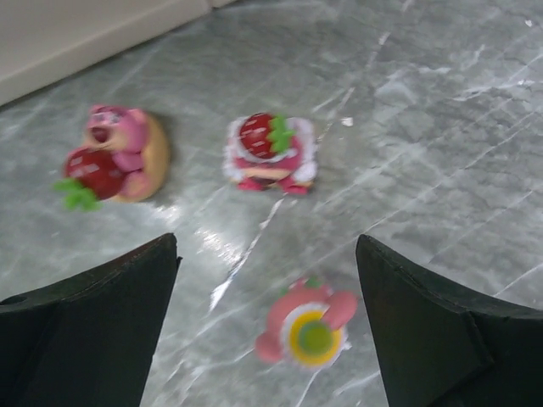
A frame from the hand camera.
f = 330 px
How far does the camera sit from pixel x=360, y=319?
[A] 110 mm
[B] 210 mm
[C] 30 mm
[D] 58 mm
B
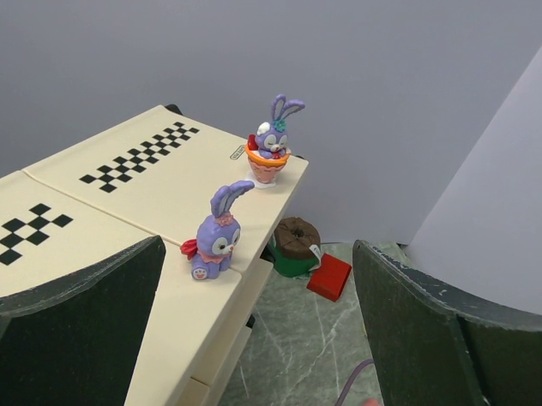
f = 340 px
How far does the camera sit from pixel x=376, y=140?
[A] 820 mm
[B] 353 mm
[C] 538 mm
A
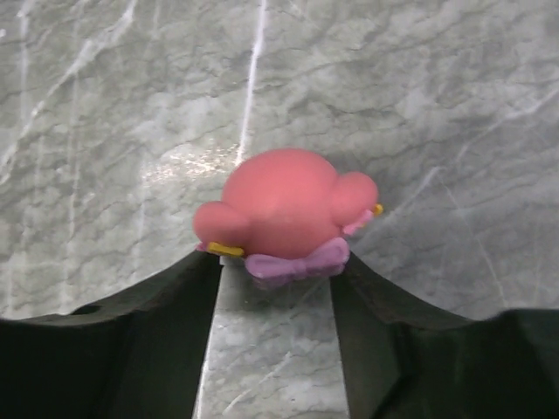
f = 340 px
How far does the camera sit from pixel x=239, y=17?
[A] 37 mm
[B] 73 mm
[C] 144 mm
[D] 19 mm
C
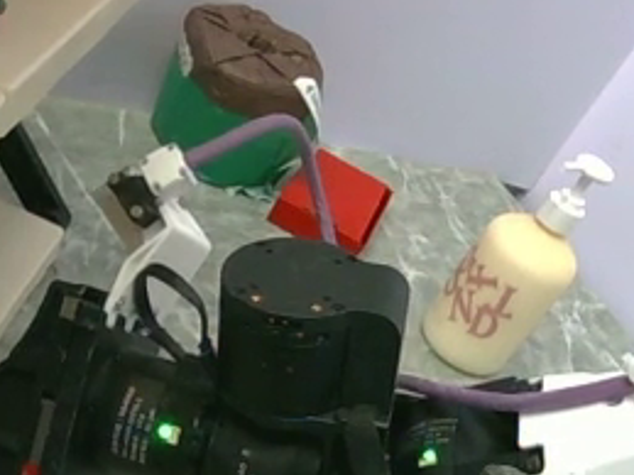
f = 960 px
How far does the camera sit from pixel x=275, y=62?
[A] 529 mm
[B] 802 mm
B
